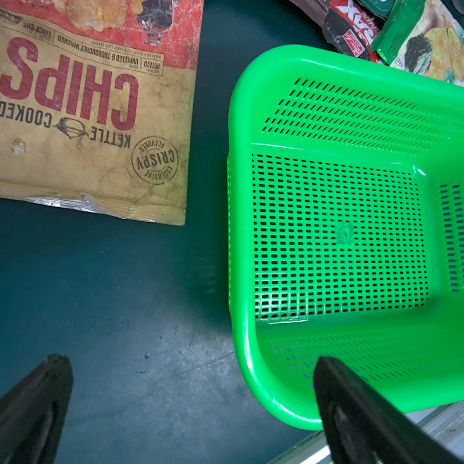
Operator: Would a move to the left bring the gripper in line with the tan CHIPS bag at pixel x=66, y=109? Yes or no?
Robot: Yes.
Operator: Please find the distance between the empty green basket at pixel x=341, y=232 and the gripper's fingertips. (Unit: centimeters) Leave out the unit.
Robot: 27
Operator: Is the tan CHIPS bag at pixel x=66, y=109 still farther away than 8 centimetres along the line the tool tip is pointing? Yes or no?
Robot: Yes.
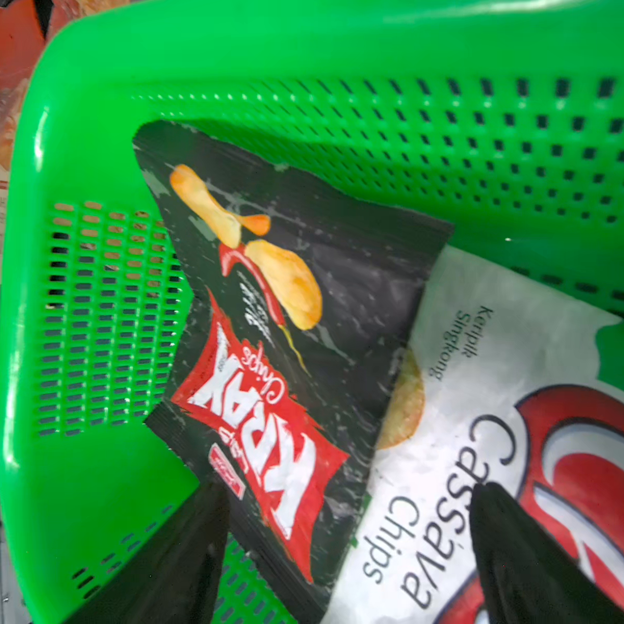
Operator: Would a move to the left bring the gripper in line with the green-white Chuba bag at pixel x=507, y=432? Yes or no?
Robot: No.
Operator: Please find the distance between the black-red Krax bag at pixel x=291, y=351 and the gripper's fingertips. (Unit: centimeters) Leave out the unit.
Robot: 6
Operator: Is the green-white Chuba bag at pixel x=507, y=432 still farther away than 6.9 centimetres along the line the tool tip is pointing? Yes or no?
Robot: No.
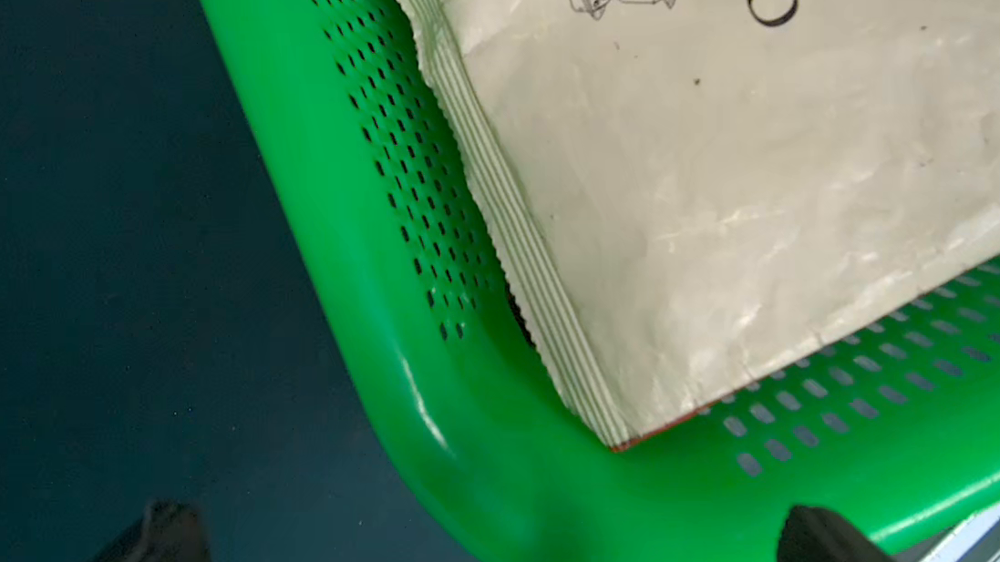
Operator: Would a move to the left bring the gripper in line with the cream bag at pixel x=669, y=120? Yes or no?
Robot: No.
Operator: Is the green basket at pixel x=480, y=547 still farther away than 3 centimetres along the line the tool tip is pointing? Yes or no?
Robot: No.
